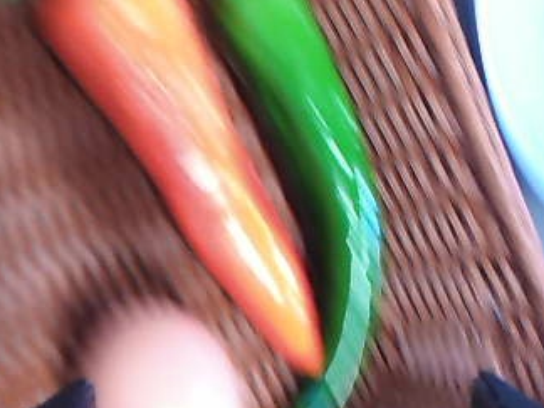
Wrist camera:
Where in the image can you see a green chili pepper?
[308, 163]

please estimate depth for the point at [151, 61]
[meters]
0.213

